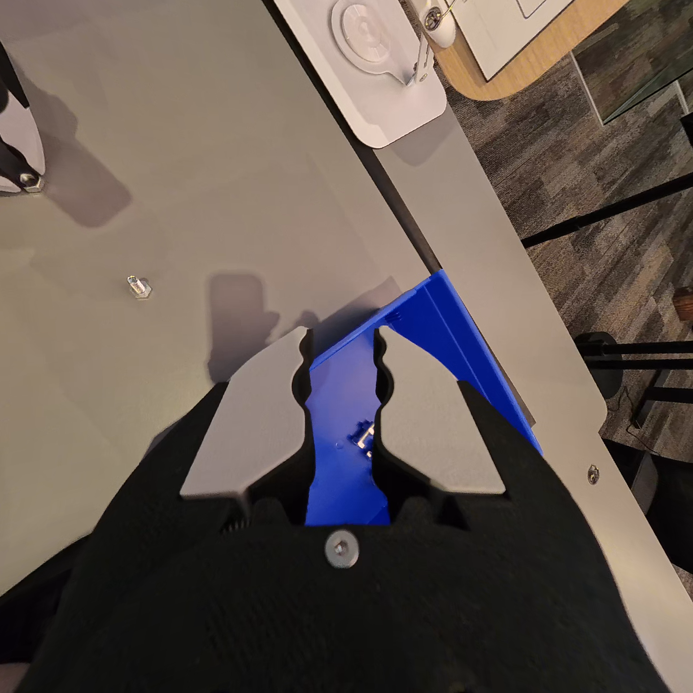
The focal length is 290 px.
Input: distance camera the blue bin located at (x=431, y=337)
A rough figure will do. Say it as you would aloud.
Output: Thirty-one centimetres.
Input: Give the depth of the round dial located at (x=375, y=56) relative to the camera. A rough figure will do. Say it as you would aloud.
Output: Thirty-four centimetres.
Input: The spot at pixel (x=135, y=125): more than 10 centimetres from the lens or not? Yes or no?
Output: Yes.
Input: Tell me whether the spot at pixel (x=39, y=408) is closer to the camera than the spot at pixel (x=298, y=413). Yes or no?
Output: No.
